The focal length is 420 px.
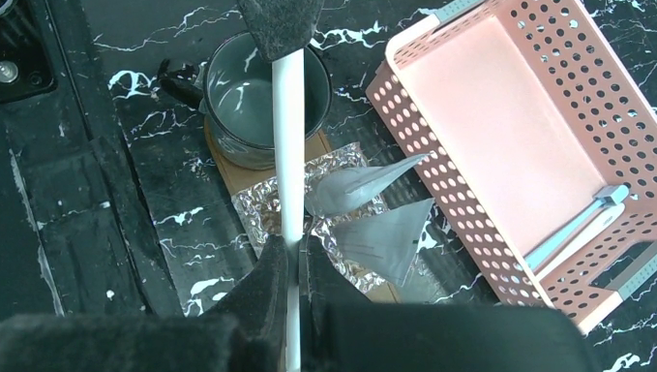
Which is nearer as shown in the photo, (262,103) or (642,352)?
(262,103)

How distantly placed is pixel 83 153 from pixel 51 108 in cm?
4.9

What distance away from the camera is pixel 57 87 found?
0.361 m

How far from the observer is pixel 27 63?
352 millimetres

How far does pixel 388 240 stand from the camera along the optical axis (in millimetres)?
240

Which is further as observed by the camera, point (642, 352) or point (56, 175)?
point (642, 352)

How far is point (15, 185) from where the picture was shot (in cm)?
33.8

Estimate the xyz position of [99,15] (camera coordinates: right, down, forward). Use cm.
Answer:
(-21.4, -15.9, 37.7)

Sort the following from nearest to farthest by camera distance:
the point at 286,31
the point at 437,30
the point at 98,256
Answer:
1. the point at 286,31
2. the point at 98,256
3. the point at 437,30

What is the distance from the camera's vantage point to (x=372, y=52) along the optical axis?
0.443 metres

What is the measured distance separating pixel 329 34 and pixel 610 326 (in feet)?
1.419

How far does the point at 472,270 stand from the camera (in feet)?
1.426

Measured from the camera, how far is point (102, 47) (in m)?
0.373

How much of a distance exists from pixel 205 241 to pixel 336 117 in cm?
17.5

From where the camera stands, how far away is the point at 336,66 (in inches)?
16.94

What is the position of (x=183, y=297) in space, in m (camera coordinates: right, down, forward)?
(-0.128, 0.098, 0.359)

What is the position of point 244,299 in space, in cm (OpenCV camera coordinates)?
(-1.7, 2.3, 8.5)

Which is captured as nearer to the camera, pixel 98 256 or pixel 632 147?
pixel 98 256

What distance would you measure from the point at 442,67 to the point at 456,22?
0.053 meters

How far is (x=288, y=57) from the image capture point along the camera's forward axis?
11.4cm

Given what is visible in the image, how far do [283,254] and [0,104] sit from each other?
1.194 feet

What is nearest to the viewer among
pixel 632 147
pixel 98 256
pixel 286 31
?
pixel 286 31

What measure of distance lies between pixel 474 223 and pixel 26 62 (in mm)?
424
